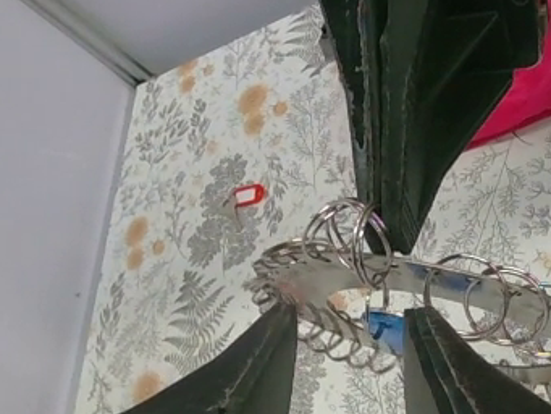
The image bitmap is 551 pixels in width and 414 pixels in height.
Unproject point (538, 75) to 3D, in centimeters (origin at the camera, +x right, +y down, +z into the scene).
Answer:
(23.3, -11.8, 53.8)

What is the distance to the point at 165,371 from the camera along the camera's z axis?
0.681 m

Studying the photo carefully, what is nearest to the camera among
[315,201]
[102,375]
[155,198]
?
[315,201]

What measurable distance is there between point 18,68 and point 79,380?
15.92 inches

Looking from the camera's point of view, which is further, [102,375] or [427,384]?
[102,375]

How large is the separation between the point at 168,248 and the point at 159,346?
122mm

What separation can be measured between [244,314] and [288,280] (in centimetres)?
48.2

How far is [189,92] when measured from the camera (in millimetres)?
889

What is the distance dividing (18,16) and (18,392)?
479 millimetres

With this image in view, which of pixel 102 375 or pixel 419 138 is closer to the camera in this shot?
pixel 419 138

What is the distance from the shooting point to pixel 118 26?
0.946 m

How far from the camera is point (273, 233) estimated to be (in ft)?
2.217

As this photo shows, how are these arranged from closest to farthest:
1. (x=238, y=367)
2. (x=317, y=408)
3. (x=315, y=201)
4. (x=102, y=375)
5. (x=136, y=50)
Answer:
(x=238, y=367), (x=317, y=408), (x=315, y=201), (x=102, y=375), (x=136, y=50)

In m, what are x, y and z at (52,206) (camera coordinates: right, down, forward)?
(-0.280, 0.000, 0.844)

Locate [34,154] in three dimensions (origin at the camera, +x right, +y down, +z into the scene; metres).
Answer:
(-0.301, -0.065, 0.845)

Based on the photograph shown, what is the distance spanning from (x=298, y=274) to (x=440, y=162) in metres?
0.053

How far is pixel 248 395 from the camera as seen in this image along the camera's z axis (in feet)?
0.299

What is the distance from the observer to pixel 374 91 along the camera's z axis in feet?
0.531

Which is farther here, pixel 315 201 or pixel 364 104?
pixel 315 201

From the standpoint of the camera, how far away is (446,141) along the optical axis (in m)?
0.185

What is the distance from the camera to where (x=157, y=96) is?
3.078 feet

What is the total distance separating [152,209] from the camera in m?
0.823

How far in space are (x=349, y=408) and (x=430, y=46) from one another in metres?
0.417
